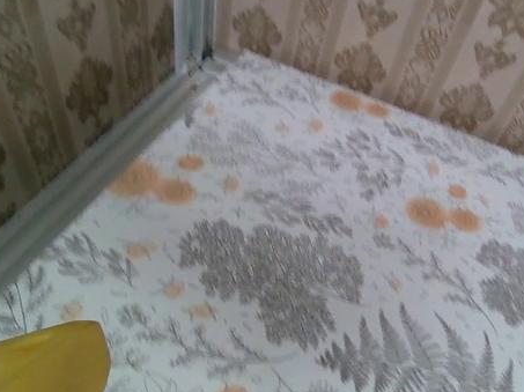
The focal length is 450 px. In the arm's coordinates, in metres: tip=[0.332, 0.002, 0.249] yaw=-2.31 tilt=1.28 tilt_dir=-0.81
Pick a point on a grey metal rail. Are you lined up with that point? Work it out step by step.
Grey metal rail: at (76, 185)
Spot straight below the gripper: below the image
Error right in the image ≈ -0.174 m
Error up in the image ≈ 0.237 m
Image right, in the arm's axes = (cos(yaw), sin(yaw)) = (cos(-2.31), sin(-2.31)) = (-0.674, -0.739)
Image up, in the arm's axes = (-sin(yaw), cos(yaw)) = (0.739, -0.674)
Move = error right * image right + error up * image up = -0.174 * (-0.674, -0.739) + 0.237 * (0.739, -0.674) = (0.292, -0.031) m
Target = tip + move = (0.332, 0.002) + (0.292, -0.031) = (0.624, -0.029) m
Distance to move = sqrt(0.292^2 + (-0.031)^2) = 0.294 m
Lined up (within 0.02 m)? 0.294 >= 0.02, so no
